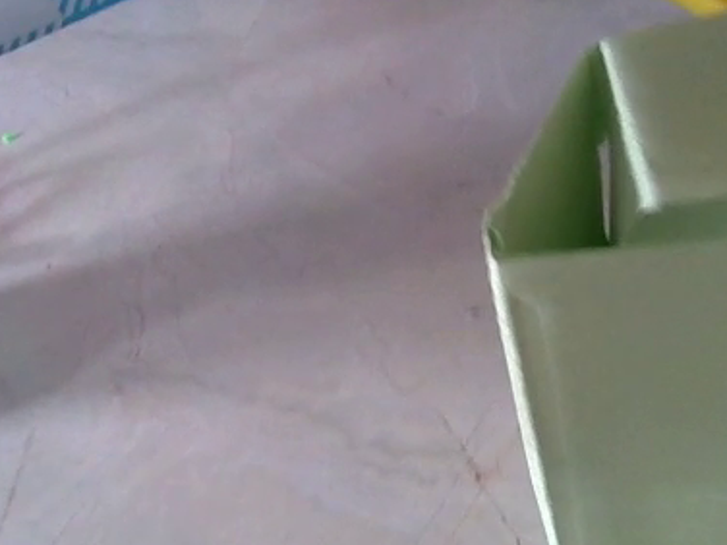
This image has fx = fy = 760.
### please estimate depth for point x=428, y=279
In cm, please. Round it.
23 centimetres

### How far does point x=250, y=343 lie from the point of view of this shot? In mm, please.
235 millimetres

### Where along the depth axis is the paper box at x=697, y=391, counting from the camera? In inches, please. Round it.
4 inches

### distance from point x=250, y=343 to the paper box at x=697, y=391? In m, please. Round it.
0.16 metres

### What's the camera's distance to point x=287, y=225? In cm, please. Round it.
27 centimetres

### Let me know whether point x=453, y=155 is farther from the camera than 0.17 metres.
yes

